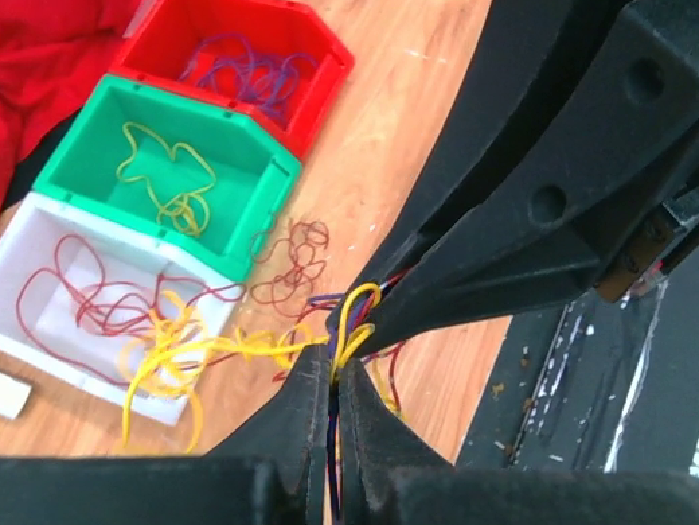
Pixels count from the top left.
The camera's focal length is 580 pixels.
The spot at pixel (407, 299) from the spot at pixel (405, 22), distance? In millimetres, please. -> 507 mm or so.
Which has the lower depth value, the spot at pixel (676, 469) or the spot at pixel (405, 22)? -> The spot at pixel (676, 469) is closer.
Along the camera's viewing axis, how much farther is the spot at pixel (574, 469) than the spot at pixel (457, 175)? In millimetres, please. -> 280 mm farther.
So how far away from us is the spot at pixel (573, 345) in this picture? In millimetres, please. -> 460 mm, roughly.
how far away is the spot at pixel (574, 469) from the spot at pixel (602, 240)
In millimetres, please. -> Roughly 329 mm in a straight line.
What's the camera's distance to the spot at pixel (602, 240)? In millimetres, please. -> Roughly 155 mm from the viewpoint.
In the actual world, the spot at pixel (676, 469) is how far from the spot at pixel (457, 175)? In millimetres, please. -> My estimate is 385 mm.
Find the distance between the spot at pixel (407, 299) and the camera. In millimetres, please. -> 156 mm or so.
